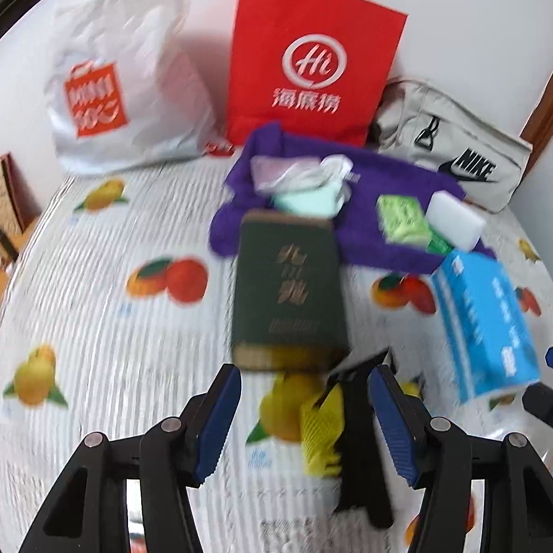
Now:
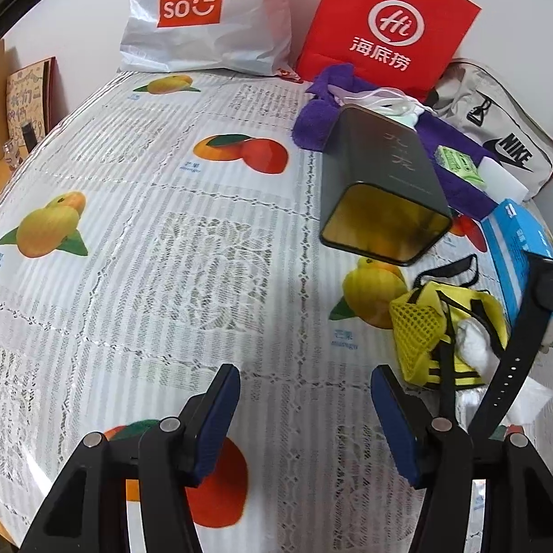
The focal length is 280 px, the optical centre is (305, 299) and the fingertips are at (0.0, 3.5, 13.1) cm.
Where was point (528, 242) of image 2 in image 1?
[475, 305]
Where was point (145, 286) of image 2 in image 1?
[111, 431]
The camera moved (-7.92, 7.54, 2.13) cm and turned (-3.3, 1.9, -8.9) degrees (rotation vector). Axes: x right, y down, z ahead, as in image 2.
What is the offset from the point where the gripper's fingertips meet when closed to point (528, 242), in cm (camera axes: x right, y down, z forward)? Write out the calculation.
Same point in image 1: (475, 305)
Lens distortion: too large to triangulate
Depth by eye ≈ 21.8 cm
Right of the camera ≈ 23.2 cm
Down from the camera ≈ -5.9 cm
From the fingertips = (right, down, depth) - fingertips = (23.2, -5.9, 21.8) - (0.0, 3.5, 13.1) = (23.2, -9.4, 8.7) cm
Would the fingertips close on that exact spot? no
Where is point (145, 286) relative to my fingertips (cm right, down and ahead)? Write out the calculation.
Same point in image 1: (111, 431)
Lens distortion: too large to triangulate
Depth by eye ≈ 13.9 cm
Right of the camera ≈ -9.0 cm
Down from the camera ≈ -0.7 cm
From the fingertips = (right, down, depth) - fingertips = (-9.0, -0.7, 13.9) - (0.0, 3.5, 13.1) = (-9.0, -4.2, 0.8) cm
Would the fingertips close on that exact spot? no
